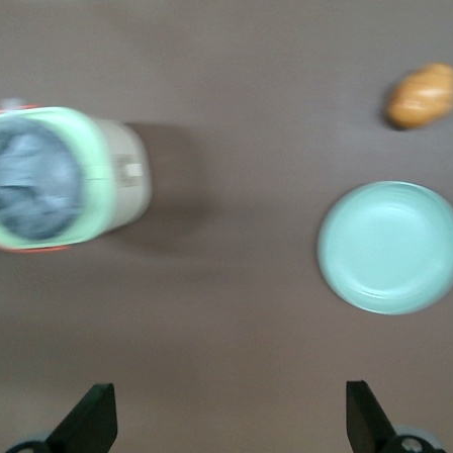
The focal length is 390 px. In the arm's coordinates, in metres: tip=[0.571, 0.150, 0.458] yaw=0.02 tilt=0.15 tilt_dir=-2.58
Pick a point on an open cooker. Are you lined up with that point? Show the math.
Open cooker: pixel (42, 177)
Where the gripper would land: (292, 217)
Offset right in the picture ≈ -0.275 m
Offset up in the picture ≈ 0.074 m
Picture right, in the arm's axes = (cos(yaw), sin(yaw)) = (cos(0.02), sin(0.02)) = (1.000, 0.020)
Picture up, in the arm's axes = (-sin(yaw), cos(yaw)) = (-0.020, 1.000)
Move = offset right × picture right + offset up × picture up = -0.275 × (1.000, 0.020) + 0.074 × (-0.020, 1.000) = (-0.276, 0.068) m
Target = tip + move = (0.571, 0.150) + (-0.276, 0.068) = (0.295, 0.218) m
Distance to move = √((-0.276)² + 0.068²) = 0.284 m
Lined up (within 0.02 m)? 0.284 ≥ 0.02, so no
